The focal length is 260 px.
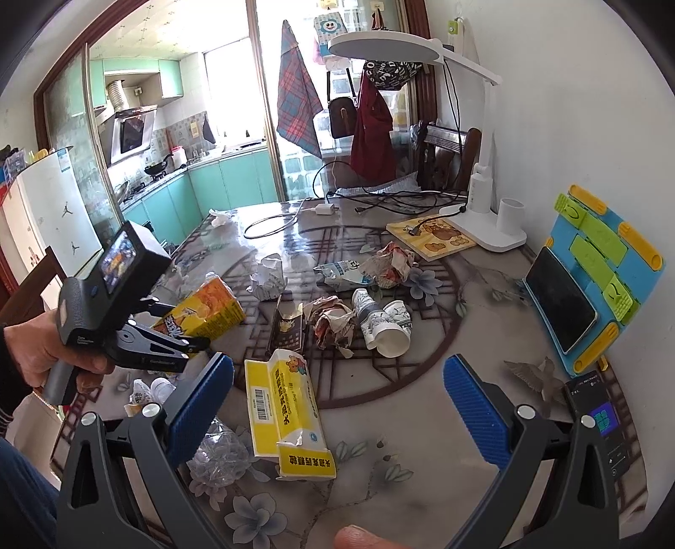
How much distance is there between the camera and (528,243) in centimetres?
46.8

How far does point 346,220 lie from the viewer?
0.617 meters

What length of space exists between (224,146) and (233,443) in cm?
340.4

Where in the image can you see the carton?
[202, 315]

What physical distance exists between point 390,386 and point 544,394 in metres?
0.198

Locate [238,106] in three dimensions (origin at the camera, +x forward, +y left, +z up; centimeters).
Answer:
(242.6, 120.3, 215.8)

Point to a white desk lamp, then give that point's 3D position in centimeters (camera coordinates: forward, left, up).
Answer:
[481,198], at (51.6, -33.4, 20.2)

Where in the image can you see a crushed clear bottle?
(220, 452)

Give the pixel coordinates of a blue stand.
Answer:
(591,270)

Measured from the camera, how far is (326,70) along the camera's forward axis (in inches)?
33.05

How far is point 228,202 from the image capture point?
2716 millimetres

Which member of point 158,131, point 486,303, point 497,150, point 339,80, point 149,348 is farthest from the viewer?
point 158,131

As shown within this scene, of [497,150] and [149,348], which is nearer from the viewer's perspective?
[149,348]

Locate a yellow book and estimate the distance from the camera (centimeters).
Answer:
(430, 236), 50.7 centimeters

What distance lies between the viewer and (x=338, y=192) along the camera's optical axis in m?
1.048

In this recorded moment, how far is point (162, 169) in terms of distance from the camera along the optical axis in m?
2.172

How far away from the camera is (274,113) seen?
100.1cm

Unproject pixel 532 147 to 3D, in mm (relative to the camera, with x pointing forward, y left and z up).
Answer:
(380, -416, 294)

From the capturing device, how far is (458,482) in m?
0.172

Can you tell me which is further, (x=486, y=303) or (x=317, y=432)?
(x=486, y=303)

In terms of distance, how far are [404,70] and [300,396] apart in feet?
3.519

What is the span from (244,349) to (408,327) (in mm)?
221

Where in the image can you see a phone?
[603,427]
